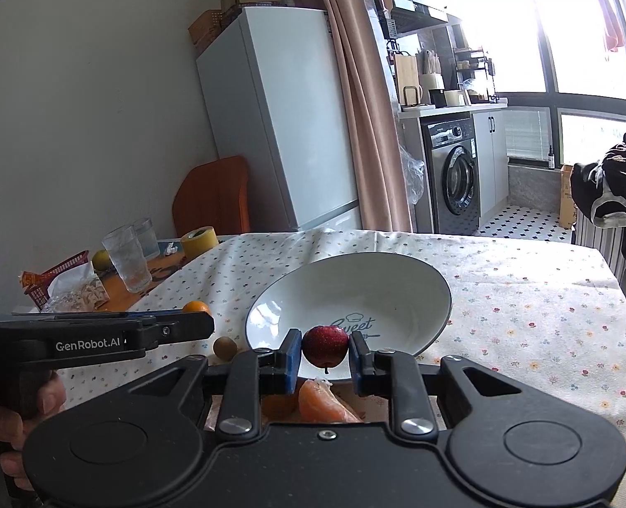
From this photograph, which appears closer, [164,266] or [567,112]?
[164,266]

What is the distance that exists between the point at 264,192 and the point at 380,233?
755 mm

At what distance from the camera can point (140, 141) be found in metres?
1.176

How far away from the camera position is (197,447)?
4.7cm

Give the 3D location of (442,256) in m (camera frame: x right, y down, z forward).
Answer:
(0.182, 0.002, 0.411)

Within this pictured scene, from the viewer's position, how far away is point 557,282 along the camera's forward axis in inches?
11.01

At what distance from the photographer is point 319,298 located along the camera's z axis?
1.193ft

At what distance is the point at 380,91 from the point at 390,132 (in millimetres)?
186

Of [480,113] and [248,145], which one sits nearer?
[248,145]

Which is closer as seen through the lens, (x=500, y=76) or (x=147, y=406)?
(x=147, y=406)

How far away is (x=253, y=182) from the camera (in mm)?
1222

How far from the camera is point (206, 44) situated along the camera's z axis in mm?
1091

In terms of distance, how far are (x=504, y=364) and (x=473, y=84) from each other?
276.1 centimetres

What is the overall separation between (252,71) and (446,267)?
943 mm

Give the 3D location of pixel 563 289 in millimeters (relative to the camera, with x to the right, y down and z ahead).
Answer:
(283, 39, 265)

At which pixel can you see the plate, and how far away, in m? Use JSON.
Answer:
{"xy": [422, 279], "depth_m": 0.319}

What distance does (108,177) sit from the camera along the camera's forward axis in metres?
1.113

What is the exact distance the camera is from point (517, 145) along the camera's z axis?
214.0 cm

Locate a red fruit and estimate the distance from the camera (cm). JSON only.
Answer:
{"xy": [325, 346], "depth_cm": 12.1}
